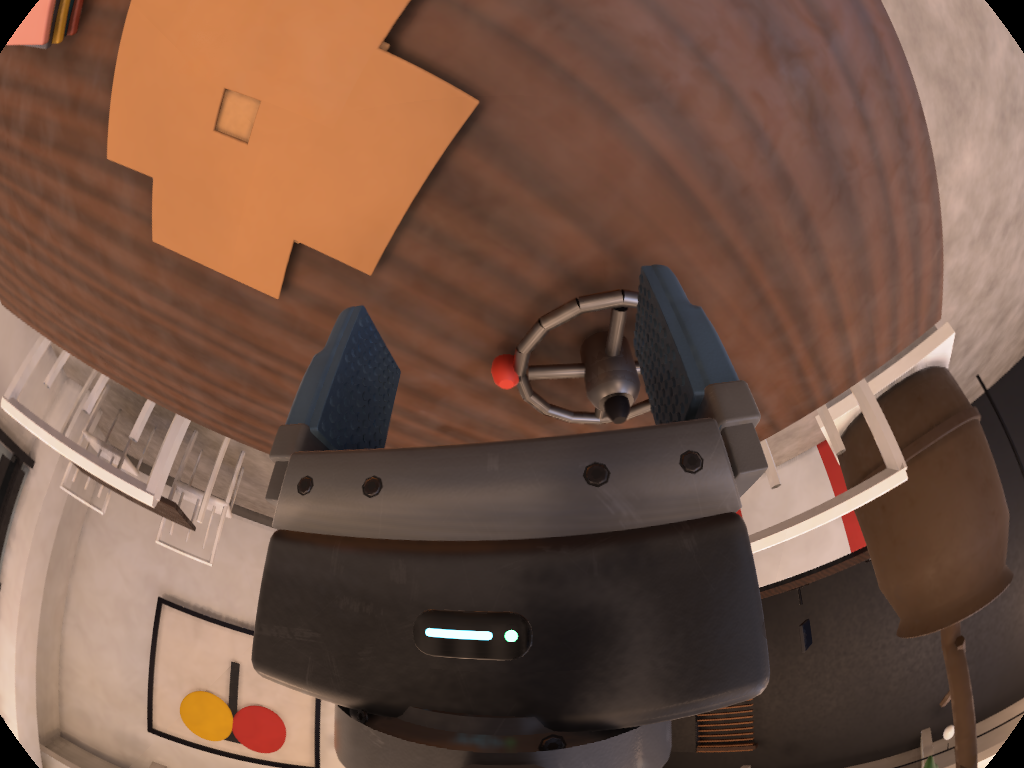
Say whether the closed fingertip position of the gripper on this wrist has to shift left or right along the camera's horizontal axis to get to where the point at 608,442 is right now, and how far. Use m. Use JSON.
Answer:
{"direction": "right", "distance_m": 0.020}

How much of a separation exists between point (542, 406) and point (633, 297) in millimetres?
136

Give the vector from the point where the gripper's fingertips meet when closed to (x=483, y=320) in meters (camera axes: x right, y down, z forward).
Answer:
(-0.020, -0.029, 0.162)

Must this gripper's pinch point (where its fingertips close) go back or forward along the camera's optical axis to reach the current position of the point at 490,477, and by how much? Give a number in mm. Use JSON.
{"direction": "back", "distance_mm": 64}

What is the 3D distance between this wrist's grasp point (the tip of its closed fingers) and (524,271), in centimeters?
13.9

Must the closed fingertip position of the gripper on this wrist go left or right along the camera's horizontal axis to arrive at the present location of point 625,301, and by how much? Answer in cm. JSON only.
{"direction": "right", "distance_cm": 7.8}

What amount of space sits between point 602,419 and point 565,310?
144 mm

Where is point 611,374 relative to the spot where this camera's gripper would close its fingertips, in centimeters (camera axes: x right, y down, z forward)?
(7.6, 1.5, 13.7)

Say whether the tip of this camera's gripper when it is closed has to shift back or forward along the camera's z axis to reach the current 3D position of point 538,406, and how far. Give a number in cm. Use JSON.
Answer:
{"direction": "forward", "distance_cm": 19.9}

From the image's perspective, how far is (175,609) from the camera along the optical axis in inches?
85.52

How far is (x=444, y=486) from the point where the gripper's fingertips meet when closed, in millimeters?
77

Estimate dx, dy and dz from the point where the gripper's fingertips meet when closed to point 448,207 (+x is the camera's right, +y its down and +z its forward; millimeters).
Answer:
(-38, -91, 85)

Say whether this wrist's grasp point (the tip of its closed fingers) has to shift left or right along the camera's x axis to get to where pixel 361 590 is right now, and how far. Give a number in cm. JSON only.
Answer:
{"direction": "left", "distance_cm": 2.4}

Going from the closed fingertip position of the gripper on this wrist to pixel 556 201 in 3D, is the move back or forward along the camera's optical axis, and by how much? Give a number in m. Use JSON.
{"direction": "forward", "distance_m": 0.082}

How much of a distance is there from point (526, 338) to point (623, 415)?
0.091 m

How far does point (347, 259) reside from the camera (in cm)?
22.9

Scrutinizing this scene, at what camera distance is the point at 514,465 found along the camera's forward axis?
2.60 inches

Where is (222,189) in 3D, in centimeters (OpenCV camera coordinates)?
(-19.8, -13.3, 17.1)

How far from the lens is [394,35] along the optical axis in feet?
0.408

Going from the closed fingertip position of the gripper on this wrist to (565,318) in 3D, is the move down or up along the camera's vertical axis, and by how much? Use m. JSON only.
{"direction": "up", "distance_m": 0.023}
